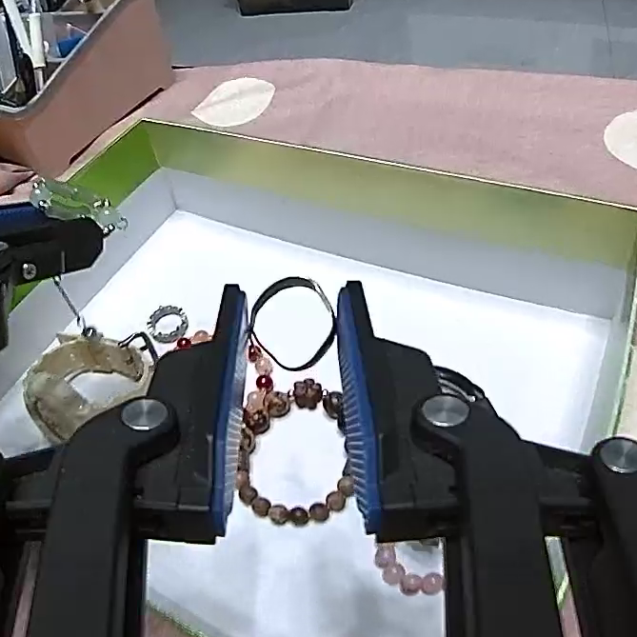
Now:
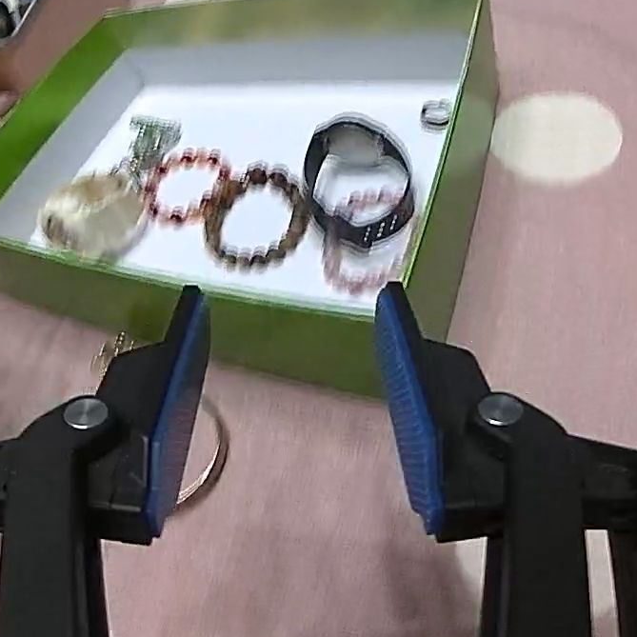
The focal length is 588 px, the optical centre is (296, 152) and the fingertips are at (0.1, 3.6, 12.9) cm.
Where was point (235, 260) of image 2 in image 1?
[268, 508]
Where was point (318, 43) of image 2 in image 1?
[410, 227]
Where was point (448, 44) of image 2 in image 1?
[568, 271]
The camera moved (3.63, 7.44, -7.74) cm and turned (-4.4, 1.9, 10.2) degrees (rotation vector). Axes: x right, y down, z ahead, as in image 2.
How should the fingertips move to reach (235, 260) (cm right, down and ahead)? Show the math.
Same point in image 1: (268, 508)
Lens distortion: too large to triangulate
Depth by eye ≈ 29.3 cm
Right of the camera = (x − centre x) × depth ÷ focal length = (235 − 296) × 29.3 ÷ 588 = -3.0 cm
Down from the camera = (y − centre y) × depth ÷ focal length = (260 − 152) × 29.3 ÷ 588 = 5.4 cm
From the fingertips = (right, down, depth) − fingertips = (-3.0, 5.4, 29.3) − (0.1, 3.6, 12.9) = (-3.1, 1.8, 16.4) cm
If I closed now, would that point be between the fingertips? no
